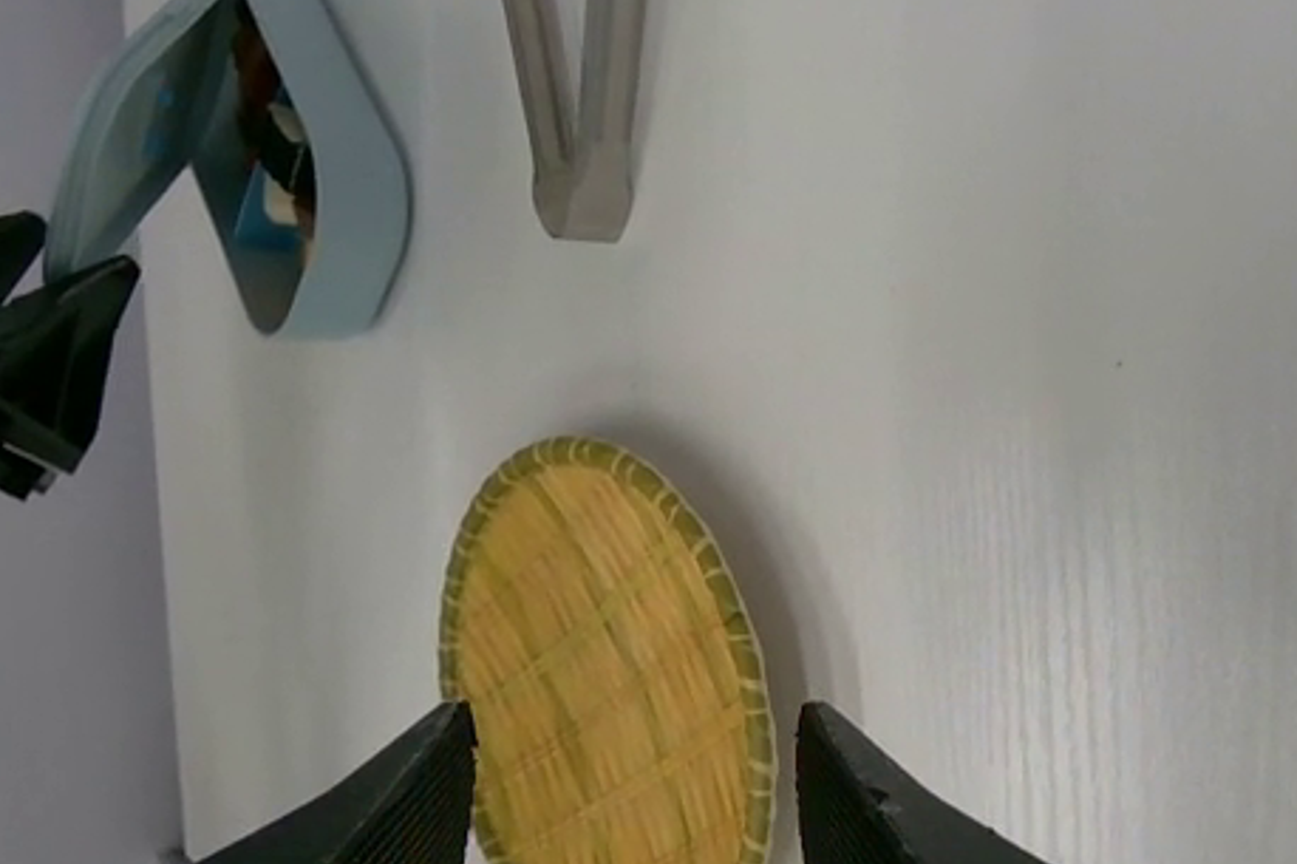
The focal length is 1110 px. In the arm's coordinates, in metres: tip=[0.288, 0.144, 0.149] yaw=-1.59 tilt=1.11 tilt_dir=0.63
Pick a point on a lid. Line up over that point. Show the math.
Lid: pixel (143, 114)
Spot straight below the gripper: (1133, 630)
Gap right in the image ≈ -0.370 m
Gap up in the image ≈ 0.178 m
Image right, in the arm's axes = (cos(yaw), sin(yaw)) = (cos(-1.59), sin(-1.59)) = (-0.019, -1.000)
Image up, in the arm's axes = (-sin(yaw), cos(yaw)) = (1.000, -0.019)
Move = gap right · image right + gap up · image up = -0.370 · (-0.019, -1.000) + 0.178 · (1.000, -0.019) = (0.185, 0.367) m
New position = tip + move = (0.288, 0.144) + (0.185, 0.367) = (0.473, 0.511) m
Length of the move = √(0.185² + 0.367²) = 0.411 m
Already lined up (within 0.02 m)? 0.411 ≥ 0.02, so no
